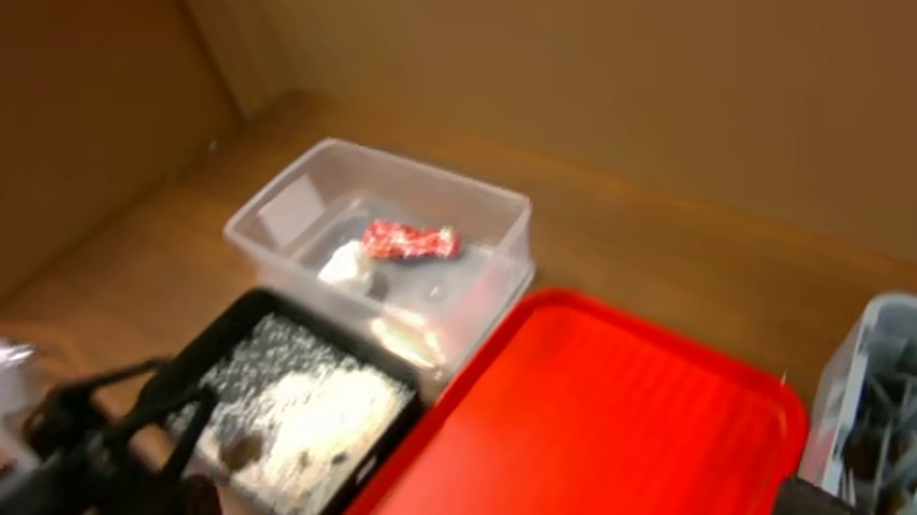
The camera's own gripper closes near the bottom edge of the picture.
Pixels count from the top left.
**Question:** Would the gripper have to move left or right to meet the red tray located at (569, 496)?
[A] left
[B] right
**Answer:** [B] right

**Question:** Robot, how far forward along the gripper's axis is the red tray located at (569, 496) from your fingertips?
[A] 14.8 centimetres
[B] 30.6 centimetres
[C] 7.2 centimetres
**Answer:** [B] 30.6 centimetres

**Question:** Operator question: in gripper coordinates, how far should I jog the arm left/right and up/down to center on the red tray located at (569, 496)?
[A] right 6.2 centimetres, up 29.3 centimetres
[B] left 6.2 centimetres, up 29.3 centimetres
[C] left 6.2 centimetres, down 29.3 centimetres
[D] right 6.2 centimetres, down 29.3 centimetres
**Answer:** [D] right 6.2 centimetres, down 29.3 centimetres

